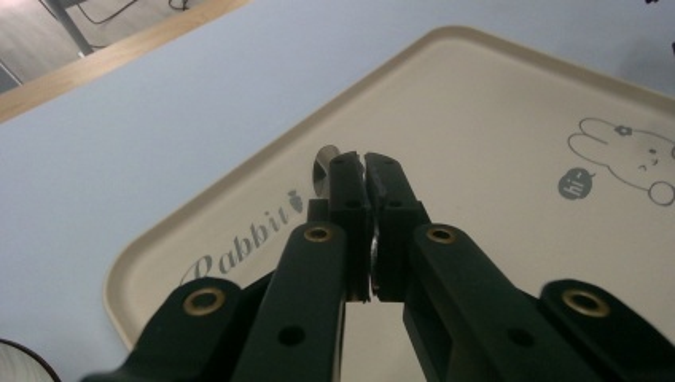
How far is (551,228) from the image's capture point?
21.8 centimetres

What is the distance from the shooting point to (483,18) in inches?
14.79

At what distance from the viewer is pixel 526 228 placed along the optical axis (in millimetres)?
219

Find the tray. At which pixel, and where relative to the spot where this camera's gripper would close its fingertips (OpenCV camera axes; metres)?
(478,96), offset (0.116, -0.077, 0.188)

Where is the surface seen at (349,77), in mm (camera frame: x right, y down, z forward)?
(11, -108, 328)

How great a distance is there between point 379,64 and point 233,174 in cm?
16.6

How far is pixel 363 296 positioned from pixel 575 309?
0.048m

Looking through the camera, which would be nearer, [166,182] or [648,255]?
[648,255]

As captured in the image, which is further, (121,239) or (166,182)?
(166,182)

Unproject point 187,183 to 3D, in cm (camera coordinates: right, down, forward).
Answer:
(-11.5, -0.6, 26.2)

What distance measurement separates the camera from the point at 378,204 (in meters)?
0.091

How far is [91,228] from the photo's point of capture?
0.795 ft

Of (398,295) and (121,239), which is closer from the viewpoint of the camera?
(398,295)

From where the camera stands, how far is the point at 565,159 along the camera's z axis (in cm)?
24.9

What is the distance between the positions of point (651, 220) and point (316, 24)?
1.154 feet

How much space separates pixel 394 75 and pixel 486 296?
0.944 feet

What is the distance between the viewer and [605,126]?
266 millimetres

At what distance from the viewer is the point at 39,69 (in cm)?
167.3
